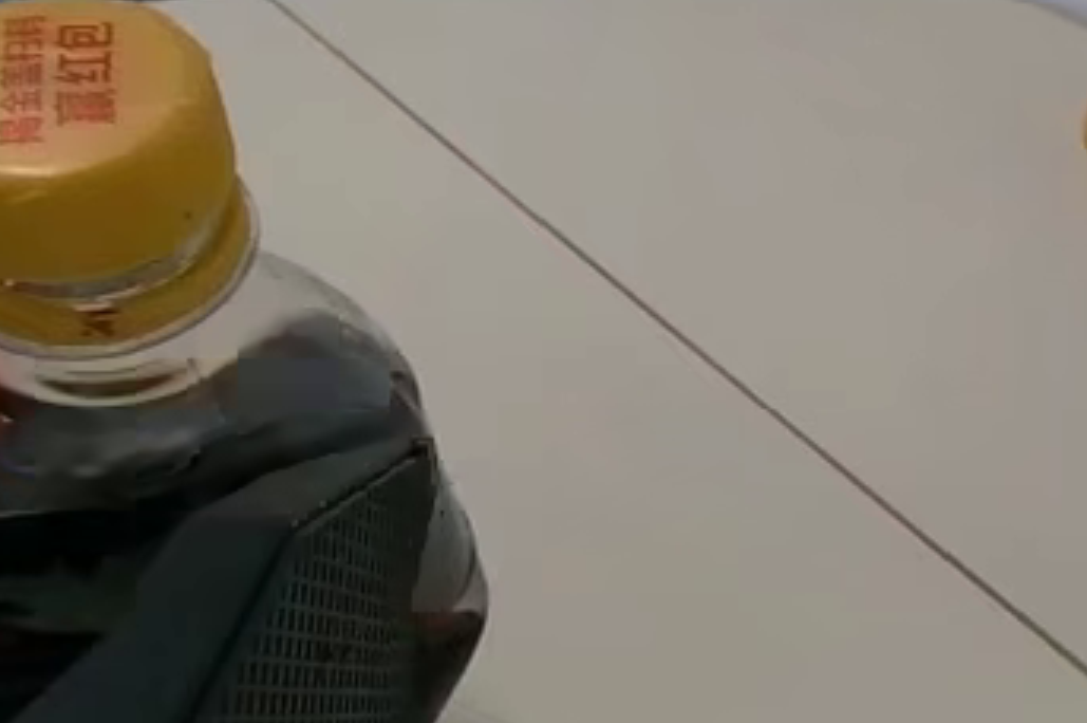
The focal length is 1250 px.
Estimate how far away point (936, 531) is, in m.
0.321
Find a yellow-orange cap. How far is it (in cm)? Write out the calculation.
Position in the image: (58, 134)
Edge pixels: (18, 1), (115, 340)
Span in the image = √((115 − 18)² + (340 − 1)²) = 353 px
Actual span ≈ 3.3 cm
Depth = focal length × actual span ÷ span in the image = 1250 × 3.3 ÷ 353 = 11.7 cm
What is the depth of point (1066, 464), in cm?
34.8
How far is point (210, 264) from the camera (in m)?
0.127
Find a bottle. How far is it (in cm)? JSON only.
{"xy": [128, 366], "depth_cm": 12.8}
